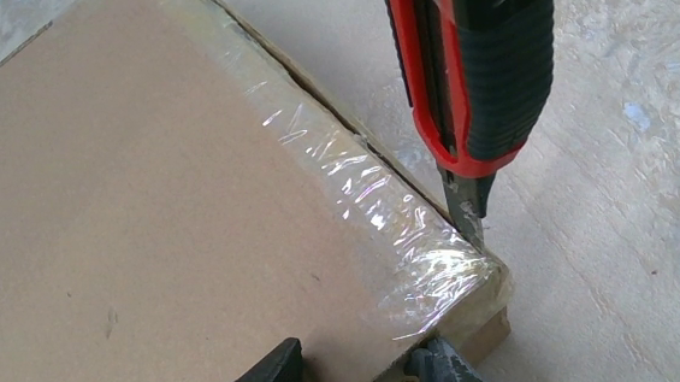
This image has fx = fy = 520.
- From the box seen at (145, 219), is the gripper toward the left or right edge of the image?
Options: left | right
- right
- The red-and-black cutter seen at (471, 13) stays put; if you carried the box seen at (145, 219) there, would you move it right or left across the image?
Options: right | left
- right
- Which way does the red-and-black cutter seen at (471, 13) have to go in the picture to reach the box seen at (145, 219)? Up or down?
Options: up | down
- down
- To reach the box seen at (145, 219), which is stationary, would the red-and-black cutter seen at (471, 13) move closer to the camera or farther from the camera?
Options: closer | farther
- farther
